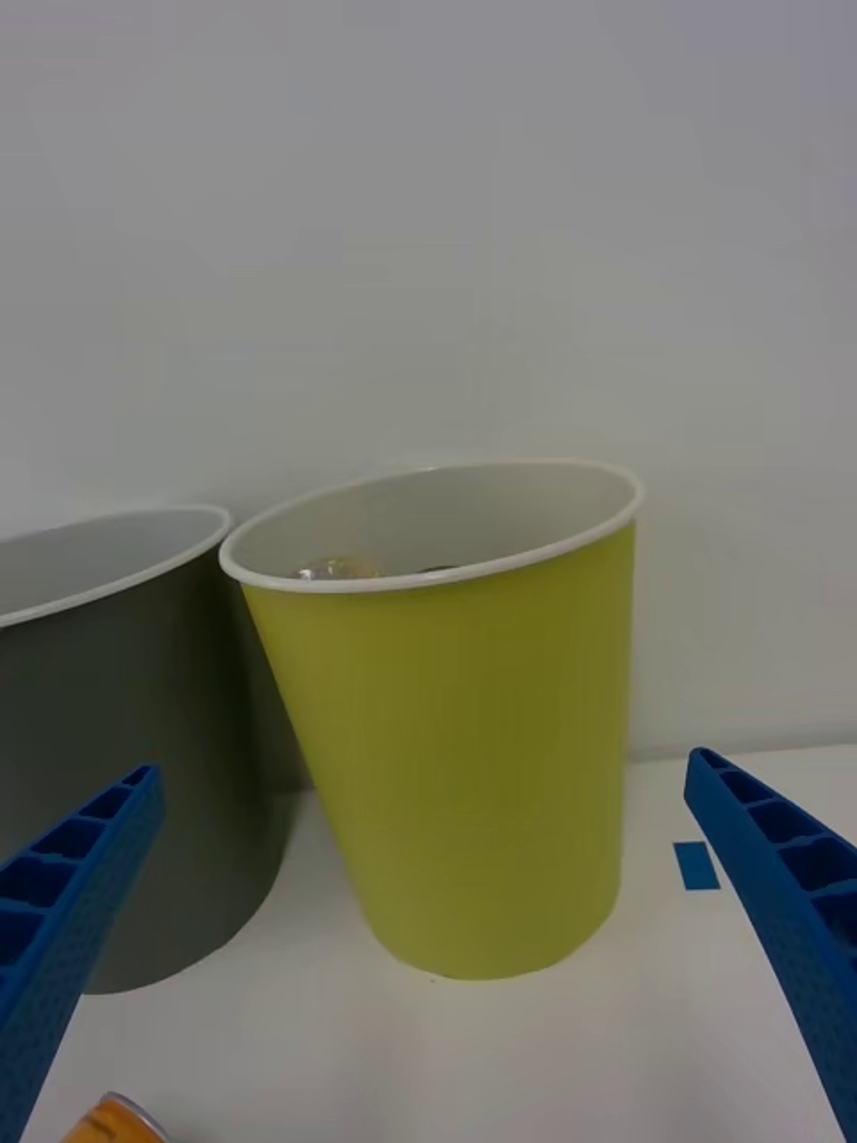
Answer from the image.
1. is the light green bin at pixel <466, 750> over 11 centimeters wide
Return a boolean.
true
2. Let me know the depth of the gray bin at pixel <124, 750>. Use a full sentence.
The gray bin at pixel <124, 750> appears at a camera distance of 33.8 centimeters.
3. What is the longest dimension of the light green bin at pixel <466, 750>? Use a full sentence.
Measured along its longest side, the light green bin at pixel <466, 750> is about 27.4 centimeters.
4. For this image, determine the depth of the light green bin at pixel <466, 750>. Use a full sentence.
The distance between the lens and the light green bin at pixel <466, 750> is 29.6 centimeters.
